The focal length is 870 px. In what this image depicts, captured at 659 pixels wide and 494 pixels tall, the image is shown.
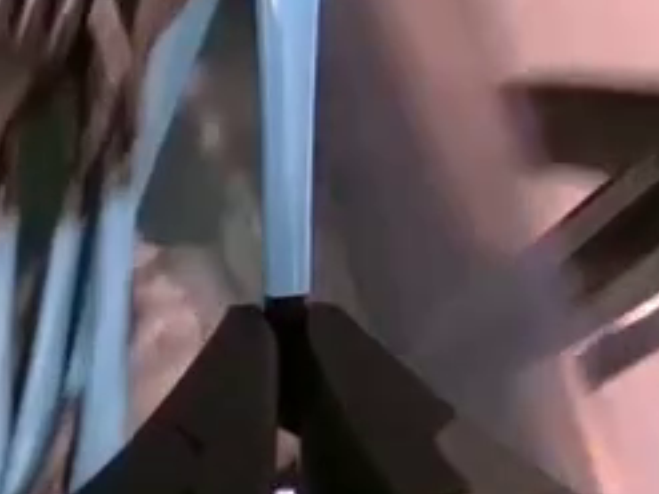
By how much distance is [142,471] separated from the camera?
0.214 ft

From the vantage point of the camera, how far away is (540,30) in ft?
0.77

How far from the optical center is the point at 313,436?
3.48 inches

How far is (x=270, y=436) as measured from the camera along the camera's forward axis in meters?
0.07

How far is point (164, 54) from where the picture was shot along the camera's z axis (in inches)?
6.67

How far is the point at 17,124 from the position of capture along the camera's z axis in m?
0.17

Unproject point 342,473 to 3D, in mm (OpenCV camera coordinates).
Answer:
(1, 20, 79)

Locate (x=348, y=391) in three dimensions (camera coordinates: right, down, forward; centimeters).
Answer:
(0.1, 1.3, 8.3)

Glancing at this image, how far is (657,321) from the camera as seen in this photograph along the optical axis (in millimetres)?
264

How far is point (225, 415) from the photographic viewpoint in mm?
76

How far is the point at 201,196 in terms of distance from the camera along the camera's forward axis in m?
0.20

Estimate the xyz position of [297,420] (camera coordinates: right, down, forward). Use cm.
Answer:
(-0.4, 1.8, 9.5)
